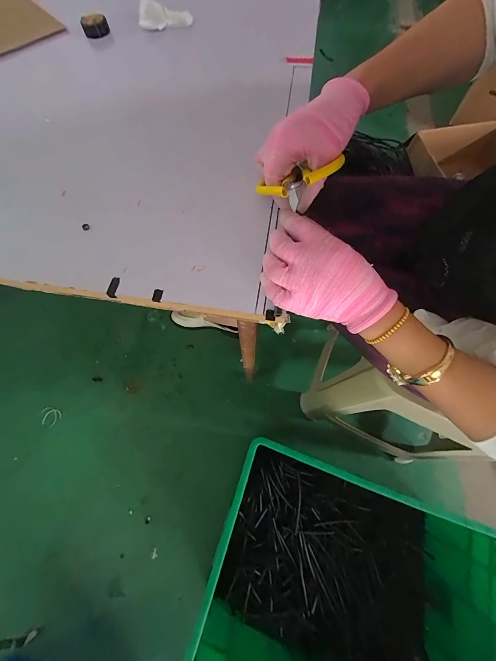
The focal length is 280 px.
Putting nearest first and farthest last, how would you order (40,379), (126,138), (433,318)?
1. (433,318)
2. (126,138)
3. (40,379)

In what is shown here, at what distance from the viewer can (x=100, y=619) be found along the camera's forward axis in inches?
32.15

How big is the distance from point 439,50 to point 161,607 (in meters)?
1.169

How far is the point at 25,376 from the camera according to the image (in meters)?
0.982

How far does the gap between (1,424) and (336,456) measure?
107.3 centimetres

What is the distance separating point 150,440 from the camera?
897 mm

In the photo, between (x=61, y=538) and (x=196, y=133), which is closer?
(x=196, y=133)

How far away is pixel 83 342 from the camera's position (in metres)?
1.039

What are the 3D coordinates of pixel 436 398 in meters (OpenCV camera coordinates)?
(0.199, 0.069, 0.313)

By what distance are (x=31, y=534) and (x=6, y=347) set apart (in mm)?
599

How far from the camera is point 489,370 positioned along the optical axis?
0.297 metres

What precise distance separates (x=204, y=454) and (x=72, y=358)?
0.599 meters

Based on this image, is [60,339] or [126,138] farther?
[60,339]

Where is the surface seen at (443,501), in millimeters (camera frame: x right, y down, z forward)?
(560, 481, 877)

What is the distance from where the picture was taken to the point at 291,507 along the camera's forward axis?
0.789 meters

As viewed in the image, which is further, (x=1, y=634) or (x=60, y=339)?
(x=60, y=339)

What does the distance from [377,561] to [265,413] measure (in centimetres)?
43.8

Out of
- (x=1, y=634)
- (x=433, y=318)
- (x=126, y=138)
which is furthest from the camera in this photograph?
(x=1, y=634)

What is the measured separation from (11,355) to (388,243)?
1.218 meters

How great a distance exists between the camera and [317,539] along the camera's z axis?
2.508ft

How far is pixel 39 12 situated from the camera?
580 millimetres

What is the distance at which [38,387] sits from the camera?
3.227 ft

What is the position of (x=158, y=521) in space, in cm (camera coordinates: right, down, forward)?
(-24.8, 51.3, 81.9)
